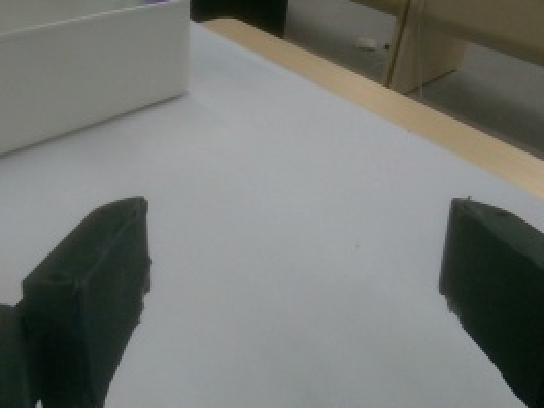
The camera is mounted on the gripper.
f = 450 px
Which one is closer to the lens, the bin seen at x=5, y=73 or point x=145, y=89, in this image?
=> The bin seen at x=5, y=73.
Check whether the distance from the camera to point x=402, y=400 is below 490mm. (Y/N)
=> Y.
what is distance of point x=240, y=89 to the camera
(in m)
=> 0.455m.
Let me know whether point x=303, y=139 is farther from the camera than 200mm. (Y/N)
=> Y.
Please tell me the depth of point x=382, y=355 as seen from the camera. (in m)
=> 0.242m.
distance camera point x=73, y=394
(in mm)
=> 68mm.
